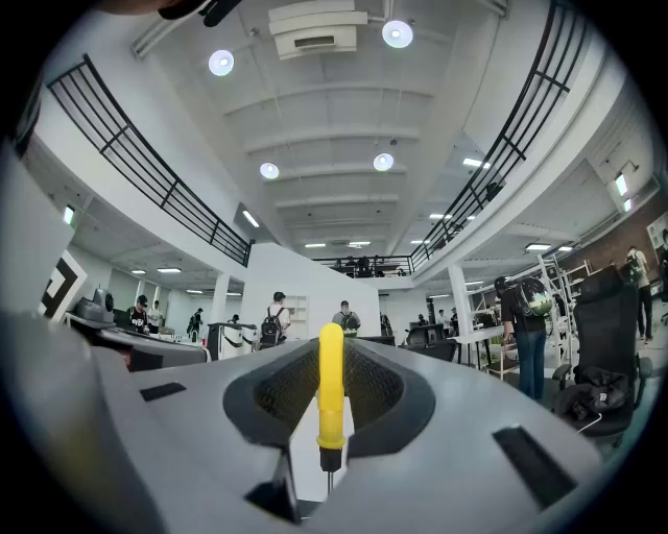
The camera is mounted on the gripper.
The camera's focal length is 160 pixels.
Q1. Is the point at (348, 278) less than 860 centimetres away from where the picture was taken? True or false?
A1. True

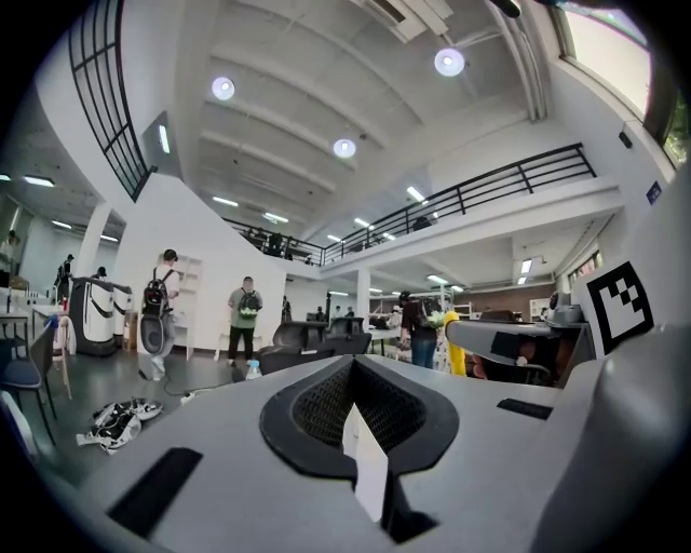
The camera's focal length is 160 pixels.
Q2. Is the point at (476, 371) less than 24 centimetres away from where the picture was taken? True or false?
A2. True

